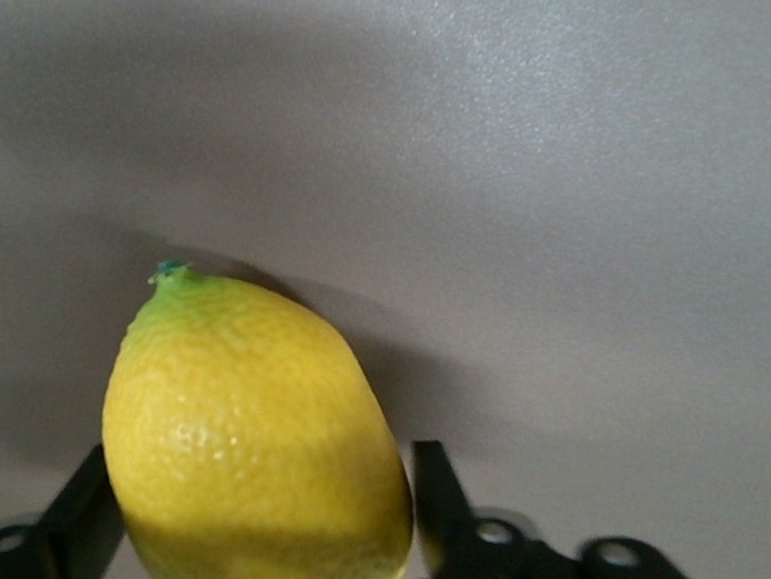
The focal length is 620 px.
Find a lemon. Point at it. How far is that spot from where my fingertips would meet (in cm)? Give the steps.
Where the fingertips would meet: pixel (270, 461), depth ≈ 16.4 cm
Lemon: pixel (251, 456), depth ≈ 11.5 cm
Forward = object depth - fingertip depth = 11.5 - 16.4 = -4.9 cm
Right of the fingertips ≈ 0.0 cm
Down from the fingertips ≈ -1.9 cm
Distance = √(forward² + right² + down²) = √((-4.9)² + 0.0² + (-1.9)²) = 5.3 cm
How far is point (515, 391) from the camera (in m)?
0.168
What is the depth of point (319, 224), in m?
0.157
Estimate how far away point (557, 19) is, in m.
0.143
